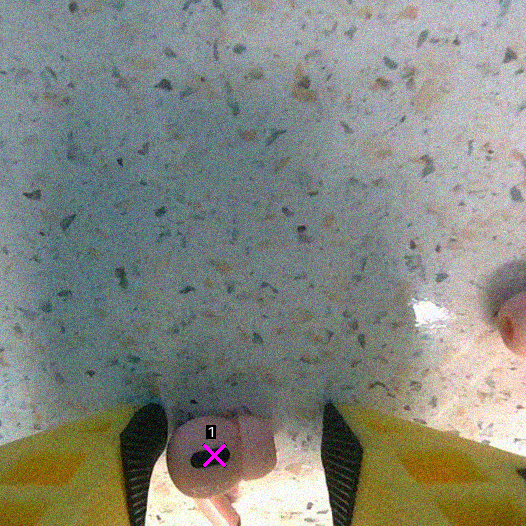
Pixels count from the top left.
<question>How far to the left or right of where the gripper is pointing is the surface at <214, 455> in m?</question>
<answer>Left by 0.005 m.</answer>
